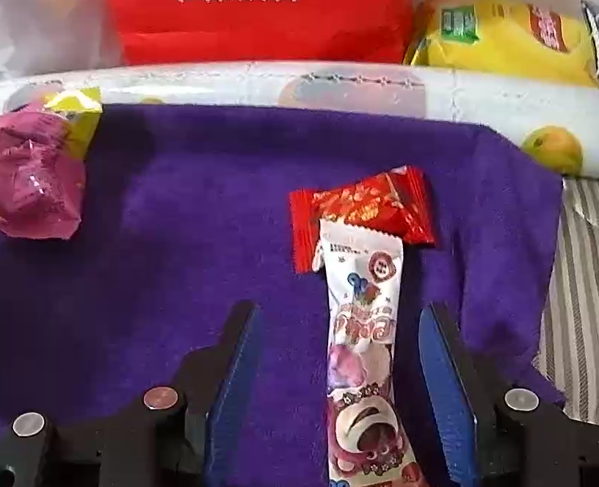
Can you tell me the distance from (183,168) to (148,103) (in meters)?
0.05

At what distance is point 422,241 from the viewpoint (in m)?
0.20

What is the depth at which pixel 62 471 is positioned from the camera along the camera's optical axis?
0.07 meters

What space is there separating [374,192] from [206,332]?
0.321 feet

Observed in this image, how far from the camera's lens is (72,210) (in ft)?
0.72

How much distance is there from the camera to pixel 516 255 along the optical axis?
0.17 m

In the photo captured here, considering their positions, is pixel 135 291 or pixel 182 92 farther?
pixel 182 92

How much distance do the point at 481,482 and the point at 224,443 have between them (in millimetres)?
47

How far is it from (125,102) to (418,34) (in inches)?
7.90

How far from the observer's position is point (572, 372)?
166mm

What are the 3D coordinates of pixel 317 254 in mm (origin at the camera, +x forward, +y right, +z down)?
(202, 8, 5)

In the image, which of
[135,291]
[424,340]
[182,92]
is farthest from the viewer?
[182,92]

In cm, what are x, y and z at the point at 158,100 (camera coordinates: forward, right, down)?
(26.3, -8.9, -8.7)

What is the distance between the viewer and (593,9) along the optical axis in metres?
0.27

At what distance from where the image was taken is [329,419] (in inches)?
5.88

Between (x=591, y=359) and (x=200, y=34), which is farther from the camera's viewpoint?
(x=200, y=34)

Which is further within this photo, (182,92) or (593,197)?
(182,92)

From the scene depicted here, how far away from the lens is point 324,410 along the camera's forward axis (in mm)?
166

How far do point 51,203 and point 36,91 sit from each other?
5.26 inches

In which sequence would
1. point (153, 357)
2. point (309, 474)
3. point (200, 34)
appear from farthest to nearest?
point (200, 34)
point (153, 357)
point (309, 474)

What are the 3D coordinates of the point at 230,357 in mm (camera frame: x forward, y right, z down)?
(93, -15, 24)

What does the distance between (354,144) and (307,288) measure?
3.31 inches

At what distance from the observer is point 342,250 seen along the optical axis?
182 mm
